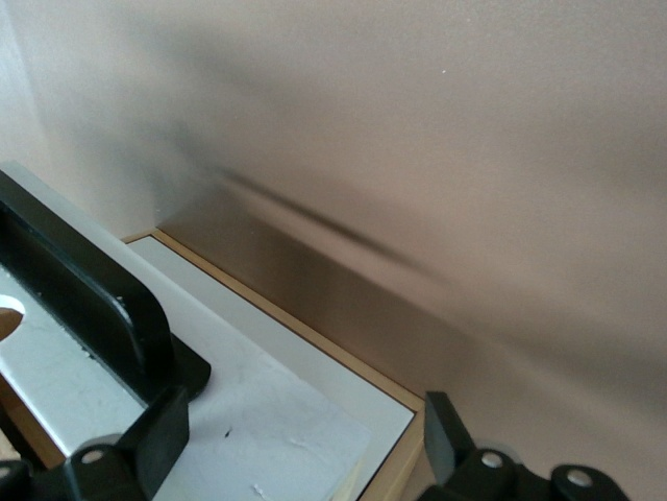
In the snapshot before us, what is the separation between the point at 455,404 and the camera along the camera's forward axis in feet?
0.906

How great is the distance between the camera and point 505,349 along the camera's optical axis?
23.5cm

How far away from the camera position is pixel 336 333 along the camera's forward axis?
1.061 feet

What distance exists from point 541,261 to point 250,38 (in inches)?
8.67

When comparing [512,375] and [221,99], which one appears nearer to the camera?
[512,375]

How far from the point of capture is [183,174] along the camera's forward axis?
365 millimetres

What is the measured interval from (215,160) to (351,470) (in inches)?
10.34

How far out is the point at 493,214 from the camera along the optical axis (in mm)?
208

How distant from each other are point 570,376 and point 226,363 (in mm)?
182

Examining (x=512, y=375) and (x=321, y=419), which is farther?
(x=512, y=375)

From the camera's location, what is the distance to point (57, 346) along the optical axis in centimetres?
16.5

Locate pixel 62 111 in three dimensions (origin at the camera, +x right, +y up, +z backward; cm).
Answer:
(-31.9, 16.4, -46.5)

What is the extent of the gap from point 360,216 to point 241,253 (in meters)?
0.141

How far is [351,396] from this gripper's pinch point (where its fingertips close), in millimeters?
137

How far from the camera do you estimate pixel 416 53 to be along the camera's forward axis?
199mm

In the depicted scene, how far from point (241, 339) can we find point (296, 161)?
5.54 inches

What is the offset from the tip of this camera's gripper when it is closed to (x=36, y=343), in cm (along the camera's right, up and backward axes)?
(-11.3, 2.2, -0.2)

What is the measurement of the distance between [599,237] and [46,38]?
534 millimetres

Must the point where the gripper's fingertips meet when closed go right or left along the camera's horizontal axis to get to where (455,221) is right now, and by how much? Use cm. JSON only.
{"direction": "right", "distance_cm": 7.7}

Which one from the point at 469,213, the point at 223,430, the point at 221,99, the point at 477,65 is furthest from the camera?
the point at 221,99

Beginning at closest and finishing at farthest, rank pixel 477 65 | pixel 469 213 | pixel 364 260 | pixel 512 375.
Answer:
pixel 477 65, pixel 469 213, pixel 512 375, pixel 364 260

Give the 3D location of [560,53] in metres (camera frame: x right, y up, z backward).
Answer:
(0.092, 0.082, -0.165)

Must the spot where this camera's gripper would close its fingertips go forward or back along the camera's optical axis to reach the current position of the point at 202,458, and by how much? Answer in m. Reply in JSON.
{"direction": "back", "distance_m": 0.027}

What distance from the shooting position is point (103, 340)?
0.539 ft

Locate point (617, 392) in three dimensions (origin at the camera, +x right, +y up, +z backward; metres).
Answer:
(0.145, -0.073, -0.206)

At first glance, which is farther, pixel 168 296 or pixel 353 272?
pixel 353 272

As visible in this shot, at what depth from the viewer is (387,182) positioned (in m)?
0.238
